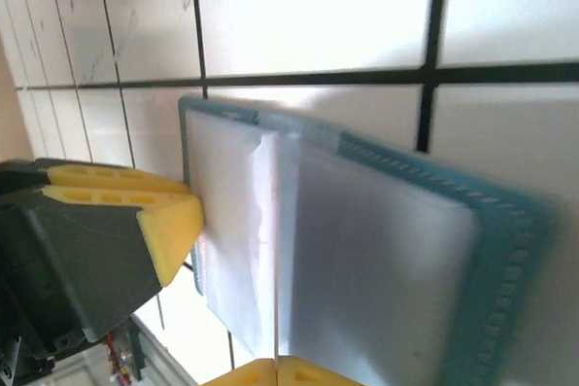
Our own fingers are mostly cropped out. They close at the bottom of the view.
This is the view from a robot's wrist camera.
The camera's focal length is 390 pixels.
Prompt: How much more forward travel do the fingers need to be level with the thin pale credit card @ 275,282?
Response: Around 4.8 cm forward.

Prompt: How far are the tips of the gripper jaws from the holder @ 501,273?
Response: The holder @ 501,273 is 5.7 cm away.

